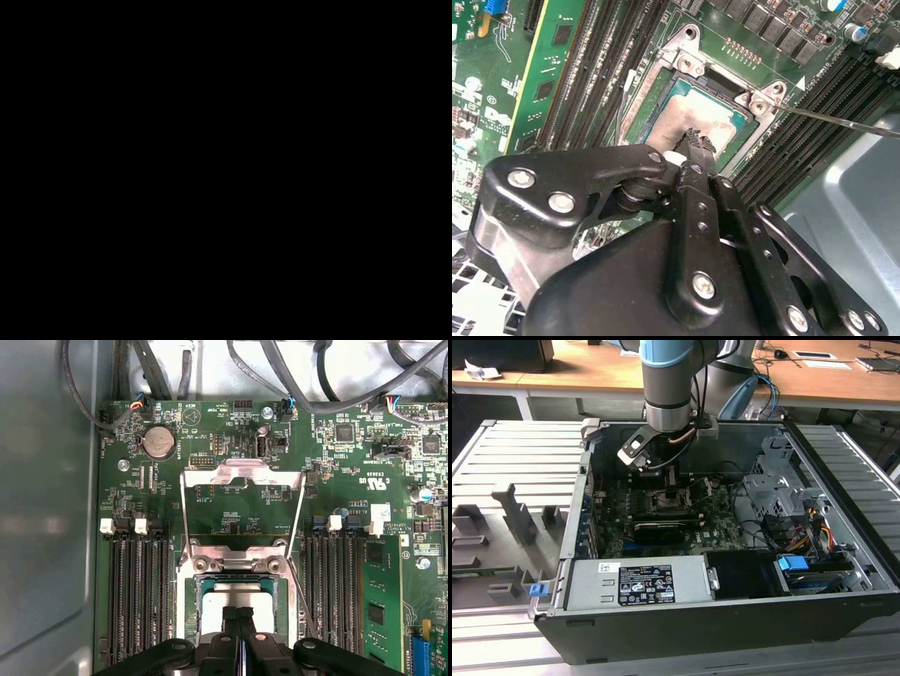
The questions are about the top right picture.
1. Is the point at (786, 317) nearer the camera than the point at (573, 151), or is it the reverse?
It's the point at (786, 317).
2. Is the point at (524, 255) nearer the camera than the point at (873, 161), or is it the reverse?
It's the point at (524, 255).
3. Is the point at (874, 185) nearer the camera than the point at (870, 21), or is it the reverse?
It's the point at (870, 21).
4. Give me the depth of the point at (606, 144). Measure in millimeters.
Roughly 174 millimeters from the viewpoint.
5. Between the point at (786, 317) and the point at (874, 185), how far is it? Measure in millimeters.
~124 millimeters
